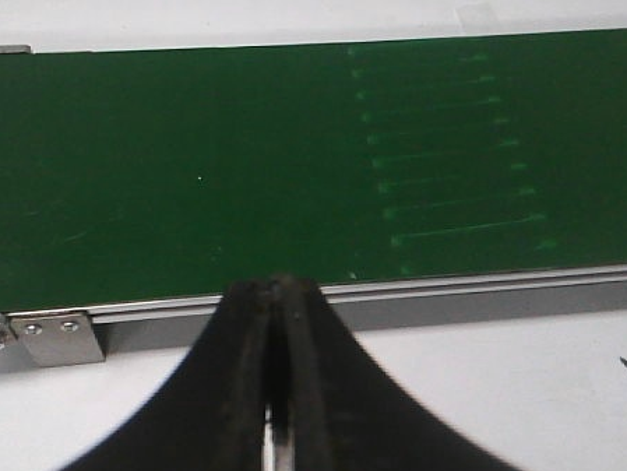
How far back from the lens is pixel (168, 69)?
37.1 centimetres
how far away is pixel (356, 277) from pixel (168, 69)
15.6 centimetres
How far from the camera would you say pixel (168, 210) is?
33.3 centimetres
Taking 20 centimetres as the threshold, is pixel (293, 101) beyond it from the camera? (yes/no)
yes
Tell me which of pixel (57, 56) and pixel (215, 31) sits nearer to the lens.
pixel (57, 56)
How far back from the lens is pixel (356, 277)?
32.9 centimetres
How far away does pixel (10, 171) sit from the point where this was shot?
33.2 centimetres
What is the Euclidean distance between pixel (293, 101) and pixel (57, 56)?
13.3 centimetres
